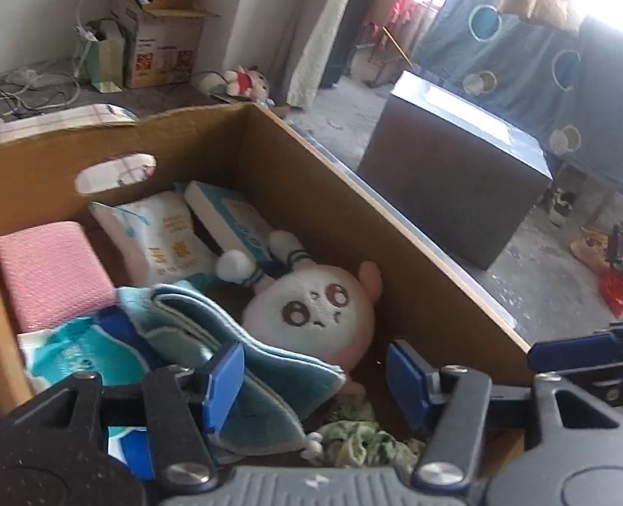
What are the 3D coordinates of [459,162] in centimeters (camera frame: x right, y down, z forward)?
(43.6, -26.7, 119.4)

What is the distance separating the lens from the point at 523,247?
5.292ft

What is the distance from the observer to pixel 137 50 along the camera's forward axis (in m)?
1.449

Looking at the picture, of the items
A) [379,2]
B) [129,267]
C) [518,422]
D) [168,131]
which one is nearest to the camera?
[518,422]

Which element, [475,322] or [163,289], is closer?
[163,289]

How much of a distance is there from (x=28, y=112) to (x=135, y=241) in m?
1.367

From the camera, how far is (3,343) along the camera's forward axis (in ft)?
0.532

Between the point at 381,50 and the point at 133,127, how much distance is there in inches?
95.35

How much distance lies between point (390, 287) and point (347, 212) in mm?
72

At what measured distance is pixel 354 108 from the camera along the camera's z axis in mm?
2053

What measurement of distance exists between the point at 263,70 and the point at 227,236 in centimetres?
150.4

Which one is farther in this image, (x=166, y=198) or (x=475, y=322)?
(x=166, y=198)

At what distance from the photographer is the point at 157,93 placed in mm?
1572

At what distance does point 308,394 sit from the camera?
26.2cm

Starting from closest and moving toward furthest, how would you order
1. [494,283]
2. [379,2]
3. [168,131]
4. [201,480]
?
1. [201,480]
2. [168,131]
3. [494,283]
4. [379,2]

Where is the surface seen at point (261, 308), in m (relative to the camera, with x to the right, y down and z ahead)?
(-0.036, 0.039, 0.301)

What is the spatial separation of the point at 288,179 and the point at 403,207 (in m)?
1.009

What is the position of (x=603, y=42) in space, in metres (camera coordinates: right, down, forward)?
(1.401, -1.007, 1.510)

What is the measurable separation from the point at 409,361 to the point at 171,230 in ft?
0.940

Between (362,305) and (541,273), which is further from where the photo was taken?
(541,273)

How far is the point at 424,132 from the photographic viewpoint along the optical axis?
1.192 metres

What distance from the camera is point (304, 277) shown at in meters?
0.307

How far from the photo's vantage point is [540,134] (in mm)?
1930
